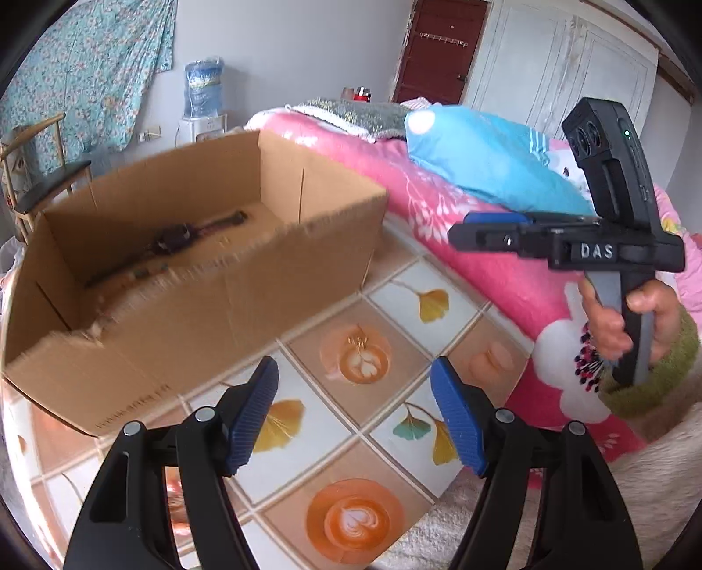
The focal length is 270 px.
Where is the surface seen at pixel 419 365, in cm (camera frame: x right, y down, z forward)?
(6.0, 6.2, 23.0)

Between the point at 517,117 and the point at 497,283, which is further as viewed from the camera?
the point at 517,117

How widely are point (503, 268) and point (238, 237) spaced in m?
0.35

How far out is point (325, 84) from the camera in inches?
71.17

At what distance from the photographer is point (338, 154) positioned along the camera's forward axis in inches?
18.71

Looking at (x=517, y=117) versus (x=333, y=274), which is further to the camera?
(x=517, y=117)

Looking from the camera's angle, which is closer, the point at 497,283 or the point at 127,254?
the point at 127,254

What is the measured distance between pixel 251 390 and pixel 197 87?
1.77 m

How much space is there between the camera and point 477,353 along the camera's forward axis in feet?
0.81

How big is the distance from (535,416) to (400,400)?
30.5 centimetres

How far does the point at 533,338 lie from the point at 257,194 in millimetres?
436

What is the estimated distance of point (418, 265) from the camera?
0.31 metres

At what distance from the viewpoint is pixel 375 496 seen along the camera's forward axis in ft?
0.49

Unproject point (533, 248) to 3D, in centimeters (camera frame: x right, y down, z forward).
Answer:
(9.8, -2.5, 11.9)

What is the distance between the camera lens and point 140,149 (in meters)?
1.13

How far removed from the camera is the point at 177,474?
0.13 m

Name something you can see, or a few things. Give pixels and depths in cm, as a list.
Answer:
- blue pillow (492, 162): 41.3 cm
- patterned floor mat (439, 303): 28.1 cm
- pink bed cover (505, 281): 33.1 cm
- cardboard box (211, 307): 14.1 cm
- dark watch (176, 239): 25.9 cm

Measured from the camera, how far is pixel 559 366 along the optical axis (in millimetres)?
284
